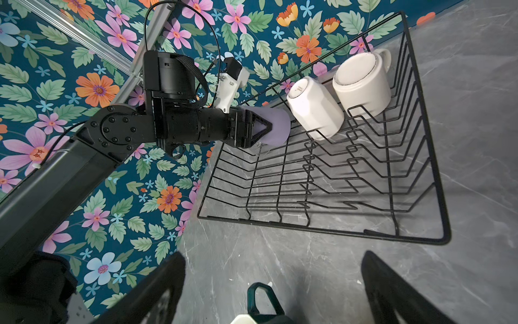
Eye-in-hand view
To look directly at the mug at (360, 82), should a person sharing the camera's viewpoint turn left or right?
Right.

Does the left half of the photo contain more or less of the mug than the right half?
Less.

